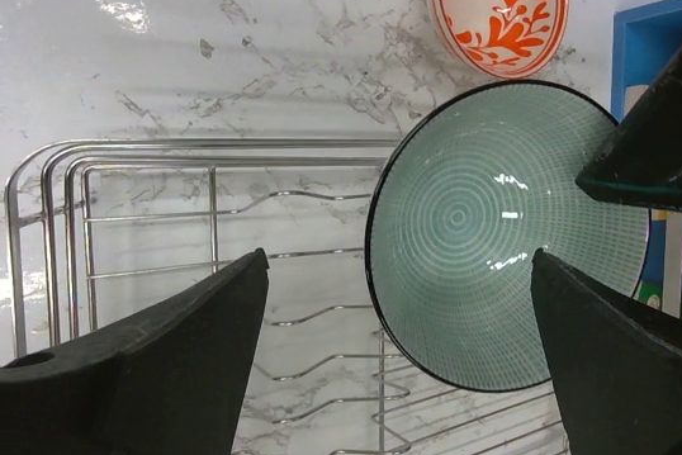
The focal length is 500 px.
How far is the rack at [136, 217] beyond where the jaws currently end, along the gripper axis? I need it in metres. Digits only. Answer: 0.096
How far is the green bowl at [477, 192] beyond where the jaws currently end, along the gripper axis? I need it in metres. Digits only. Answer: 0.061
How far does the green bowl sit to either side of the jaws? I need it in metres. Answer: right 0.034
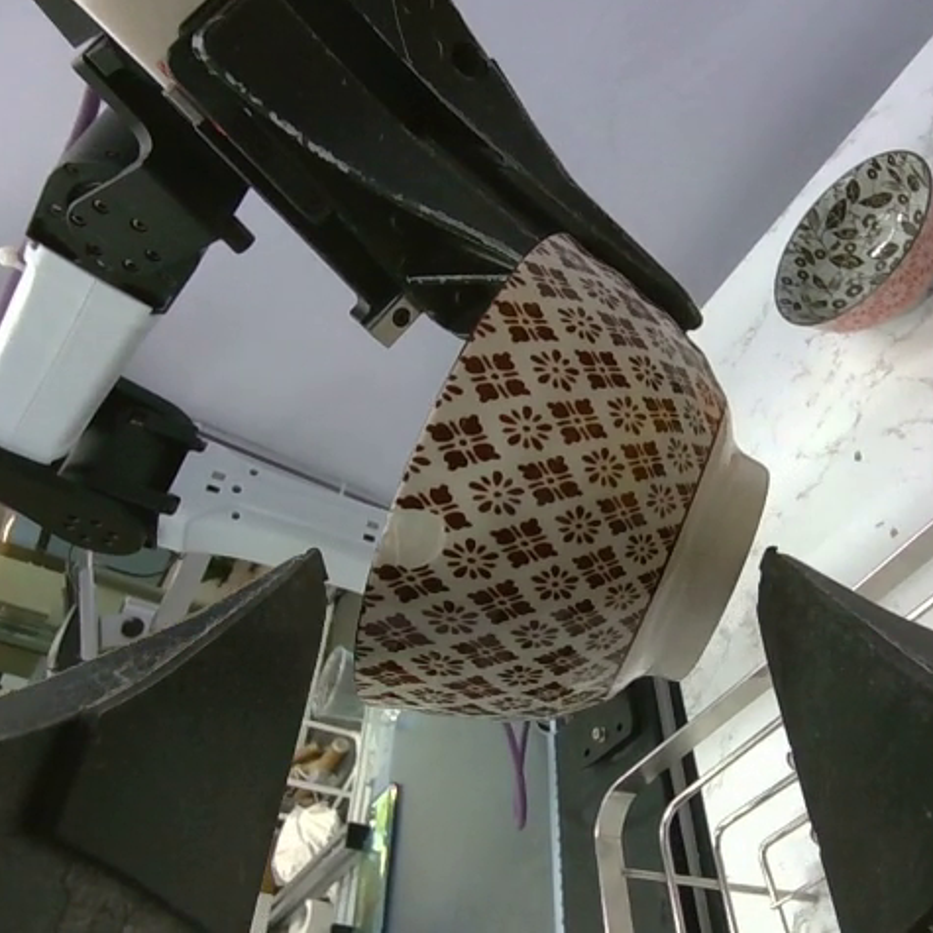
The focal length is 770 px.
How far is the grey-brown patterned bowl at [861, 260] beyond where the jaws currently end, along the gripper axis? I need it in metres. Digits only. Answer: 0.353
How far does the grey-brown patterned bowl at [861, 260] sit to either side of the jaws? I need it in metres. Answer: right 0.212
